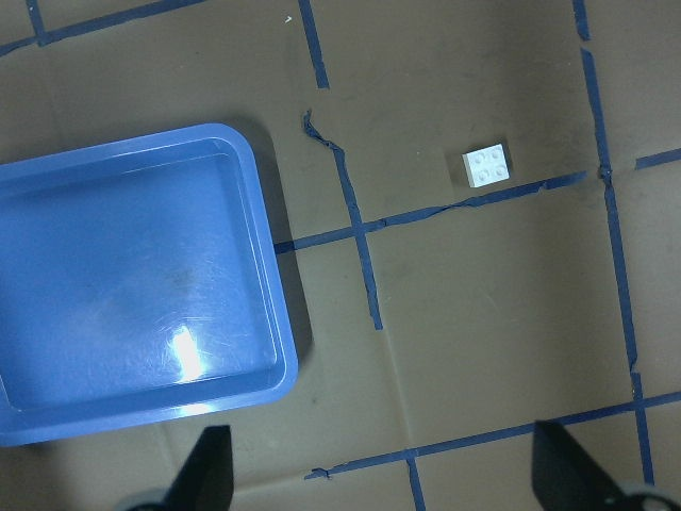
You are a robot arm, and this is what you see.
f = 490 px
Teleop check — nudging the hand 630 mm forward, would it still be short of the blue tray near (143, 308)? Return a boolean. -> False
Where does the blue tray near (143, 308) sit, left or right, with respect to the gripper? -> left
